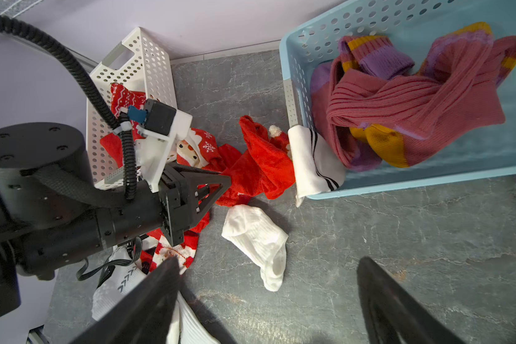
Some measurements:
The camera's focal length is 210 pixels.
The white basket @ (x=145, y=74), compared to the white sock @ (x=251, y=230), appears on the left side in the image.
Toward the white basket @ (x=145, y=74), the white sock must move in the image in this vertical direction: up.
